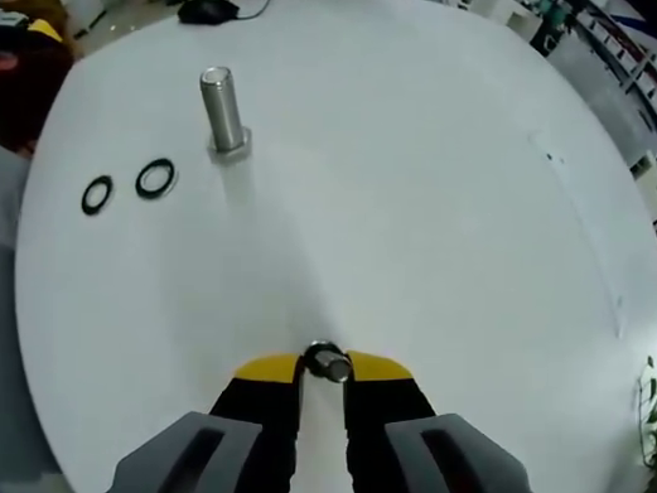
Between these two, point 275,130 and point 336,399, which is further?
point 275,130

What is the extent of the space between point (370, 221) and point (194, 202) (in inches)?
4.55

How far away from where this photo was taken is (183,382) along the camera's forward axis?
121 mm

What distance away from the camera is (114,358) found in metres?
0.116

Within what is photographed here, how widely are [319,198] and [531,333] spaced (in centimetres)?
19.4

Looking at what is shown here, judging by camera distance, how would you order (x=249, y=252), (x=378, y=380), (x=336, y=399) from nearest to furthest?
(x=378, y=380) < (x=336, y=399) < (x=249, y=252)

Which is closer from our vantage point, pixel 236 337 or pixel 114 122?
pixel 236 337

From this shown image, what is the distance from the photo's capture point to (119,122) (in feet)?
0.579

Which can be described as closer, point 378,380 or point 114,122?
point 378,380

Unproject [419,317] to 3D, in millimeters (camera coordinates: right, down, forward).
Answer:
(55, 43, 152)

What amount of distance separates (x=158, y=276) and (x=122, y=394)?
8.2cm

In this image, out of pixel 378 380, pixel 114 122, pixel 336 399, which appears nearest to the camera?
pixel 378 380

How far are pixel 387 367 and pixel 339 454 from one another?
0.255 feet

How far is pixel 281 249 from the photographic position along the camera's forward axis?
0.156m

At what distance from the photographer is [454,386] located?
139 mm

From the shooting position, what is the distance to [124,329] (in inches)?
4.87

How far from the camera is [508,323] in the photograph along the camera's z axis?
0.517 feet

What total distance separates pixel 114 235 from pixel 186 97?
0.141 meters

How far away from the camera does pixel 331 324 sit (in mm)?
144

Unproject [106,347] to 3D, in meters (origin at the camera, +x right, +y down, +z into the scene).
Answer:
(-0.139, 0.066, 0.117)

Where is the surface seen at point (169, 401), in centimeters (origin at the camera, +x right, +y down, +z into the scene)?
(-8.9, 9.1, 11.5)

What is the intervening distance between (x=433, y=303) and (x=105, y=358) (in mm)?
213

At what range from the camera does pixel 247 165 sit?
0.173 meters
